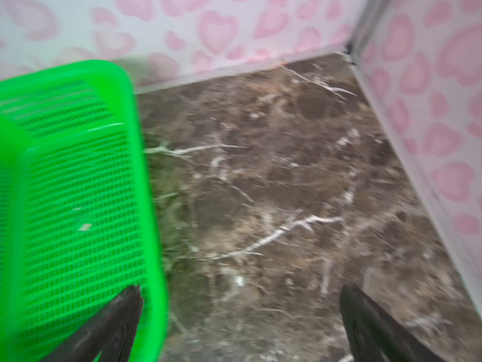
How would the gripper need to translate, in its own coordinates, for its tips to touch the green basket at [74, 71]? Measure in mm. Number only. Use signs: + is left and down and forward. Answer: (230, -84, 265)
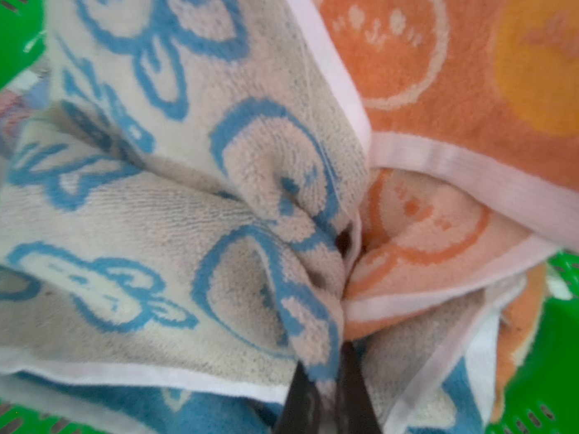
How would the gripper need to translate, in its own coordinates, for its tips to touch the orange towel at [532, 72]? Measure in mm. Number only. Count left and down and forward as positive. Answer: (-48, -82, 5)
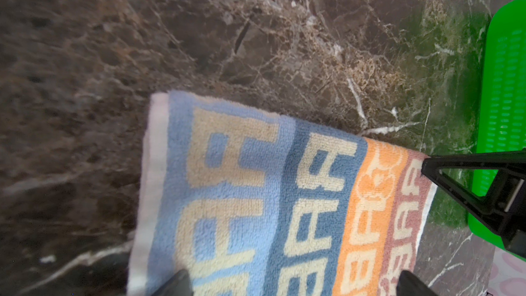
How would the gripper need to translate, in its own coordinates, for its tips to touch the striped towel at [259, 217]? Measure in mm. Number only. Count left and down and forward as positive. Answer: (17, -8, 31)
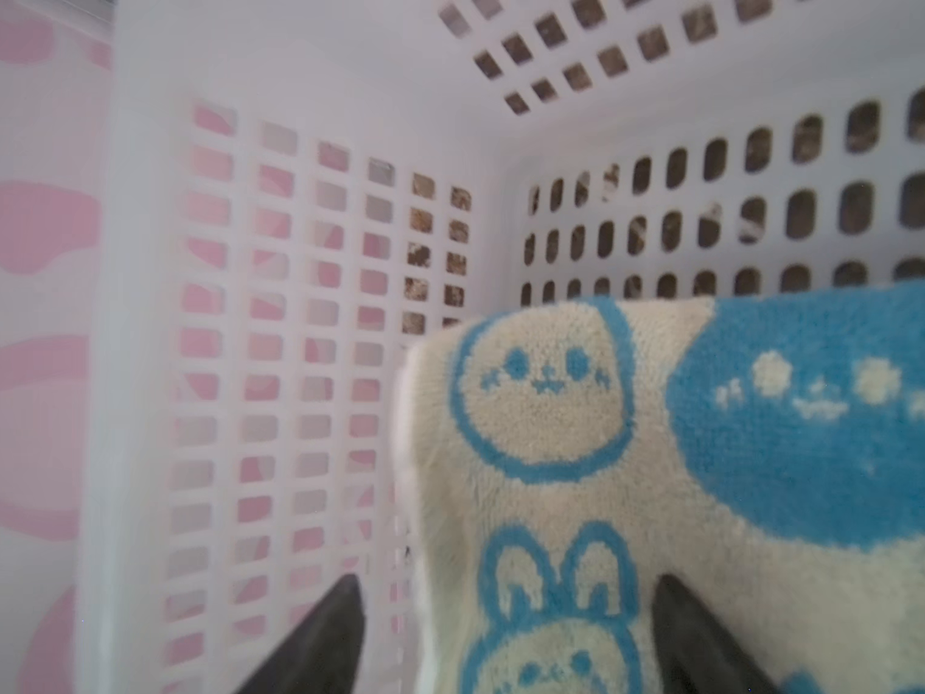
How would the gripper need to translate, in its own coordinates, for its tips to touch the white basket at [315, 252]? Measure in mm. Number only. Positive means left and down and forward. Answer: (54, -61, 60)
